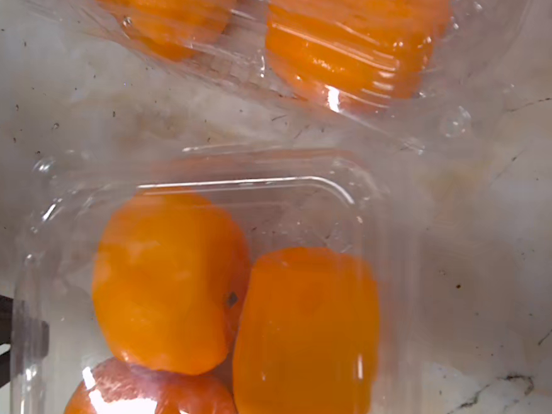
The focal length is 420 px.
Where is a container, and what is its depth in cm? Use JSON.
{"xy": [364, 19], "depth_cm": 16.4}
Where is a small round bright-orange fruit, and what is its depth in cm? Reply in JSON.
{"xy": [170, 266], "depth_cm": 16.1}
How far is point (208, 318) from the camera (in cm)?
16.4
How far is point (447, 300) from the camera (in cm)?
20.0
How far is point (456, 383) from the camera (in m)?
0.197
